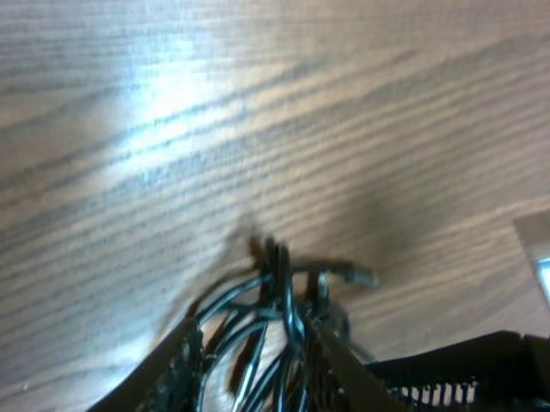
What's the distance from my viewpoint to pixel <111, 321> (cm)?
Looks like 17.4cm.
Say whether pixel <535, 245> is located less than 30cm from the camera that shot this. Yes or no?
yes
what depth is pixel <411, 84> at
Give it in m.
0.228m from the camera.
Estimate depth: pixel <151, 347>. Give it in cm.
Roughly 18.5cm.
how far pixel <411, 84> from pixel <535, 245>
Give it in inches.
They're about 5.2in apart.
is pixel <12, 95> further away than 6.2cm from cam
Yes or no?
yes
